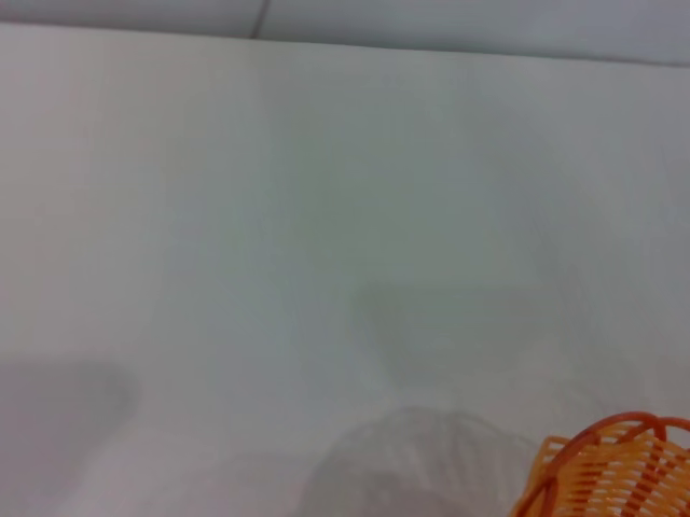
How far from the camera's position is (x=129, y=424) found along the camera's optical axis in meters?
0.26

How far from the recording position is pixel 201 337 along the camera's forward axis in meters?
0.28

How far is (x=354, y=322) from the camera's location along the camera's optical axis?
32.1 centimetres

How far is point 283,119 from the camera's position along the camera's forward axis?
0.36 m

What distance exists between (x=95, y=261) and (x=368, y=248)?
135 mm

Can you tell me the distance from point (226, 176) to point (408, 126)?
0.13m

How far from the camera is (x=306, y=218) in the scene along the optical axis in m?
0.34

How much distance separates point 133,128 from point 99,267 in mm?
78

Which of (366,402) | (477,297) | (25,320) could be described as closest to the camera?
(25,320)

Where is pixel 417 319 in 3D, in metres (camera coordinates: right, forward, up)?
(0.041, 0.338, -0.030)

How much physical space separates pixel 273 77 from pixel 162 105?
0.07 metres

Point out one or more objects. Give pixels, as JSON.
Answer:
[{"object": "yellow basket", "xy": [609, 470]}]

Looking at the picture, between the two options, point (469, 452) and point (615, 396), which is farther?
point (615, 396)

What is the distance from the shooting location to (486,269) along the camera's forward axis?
37.4 centimetres

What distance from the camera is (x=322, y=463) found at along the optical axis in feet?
0.92

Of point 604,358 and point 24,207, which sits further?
point 604,358

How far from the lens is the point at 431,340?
0.34 meters

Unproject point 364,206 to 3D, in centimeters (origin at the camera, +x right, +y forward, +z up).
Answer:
(1.5, 35.8, 3.0)
